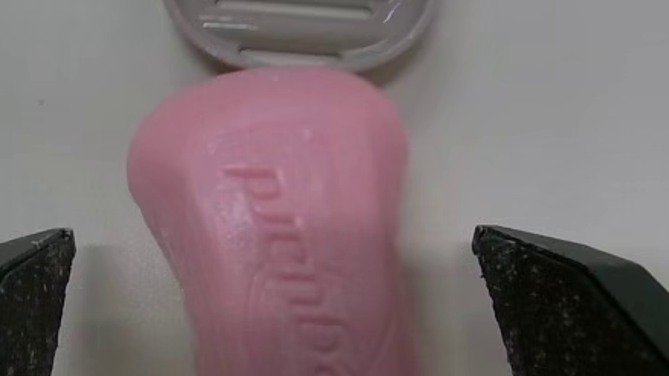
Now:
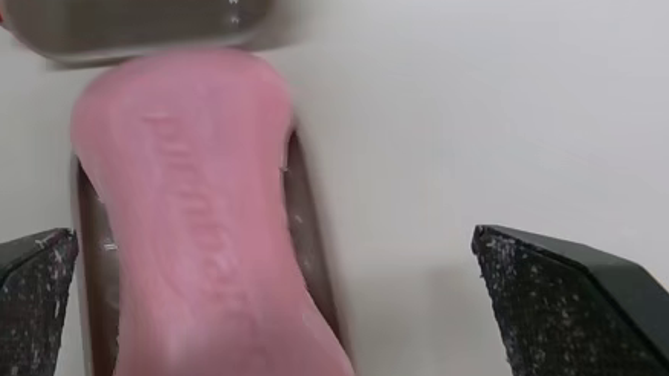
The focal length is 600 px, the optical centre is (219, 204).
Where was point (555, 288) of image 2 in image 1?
on the gripper
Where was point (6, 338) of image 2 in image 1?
on the gripper
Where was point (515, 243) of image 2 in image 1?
on the gripper
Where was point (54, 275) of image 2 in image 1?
on the gripper
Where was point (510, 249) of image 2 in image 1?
on the gripper
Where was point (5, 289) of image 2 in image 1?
on the gripper
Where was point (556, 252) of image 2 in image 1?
on the gripper
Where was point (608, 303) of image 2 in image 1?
on the gripper
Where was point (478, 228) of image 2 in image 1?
on the gripper
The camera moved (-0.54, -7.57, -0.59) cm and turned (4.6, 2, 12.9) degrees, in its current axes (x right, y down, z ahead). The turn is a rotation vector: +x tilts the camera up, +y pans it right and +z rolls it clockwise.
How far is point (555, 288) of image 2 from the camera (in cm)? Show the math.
Same point in image 1: it moves with the camera, so can't triangulate
Depth ≈ 7.8 cm
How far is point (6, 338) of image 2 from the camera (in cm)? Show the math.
Same point in image 1: it moves with the camera, so can't triangulate
Depth ≈ 7.0 cm
